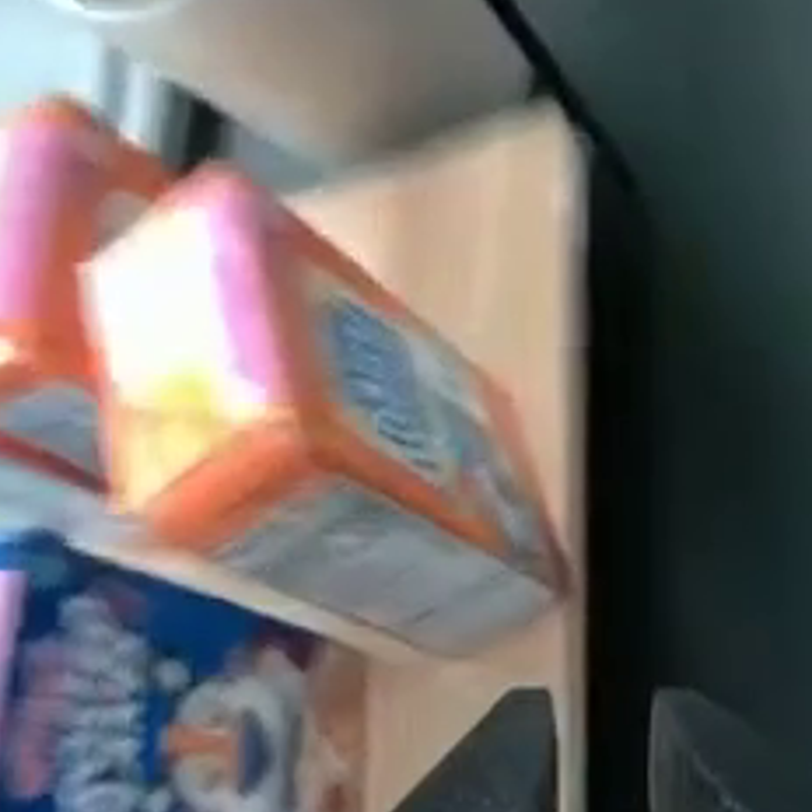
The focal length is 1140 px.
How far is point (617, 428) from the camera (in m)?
0.366
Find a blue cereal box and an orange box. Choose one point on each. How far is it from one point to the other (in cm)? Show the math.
Blue cereal box: pixel (113, 733), depth ≈ 24.8 cm
Orange box: pixel (323, 463), depth ≈ 21.8 cm
Offset in the image plane ≈ 7.6 cm
Depth offset = 24.8 − 21.8 = 3.0 cm
Straight-line distance = √(offset in the image plane² + depth offset²) = √(7.6² + 3.0²) = 8.2 cm
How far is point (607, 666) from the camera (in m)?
0.342
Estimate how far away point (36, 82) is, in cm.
225.6
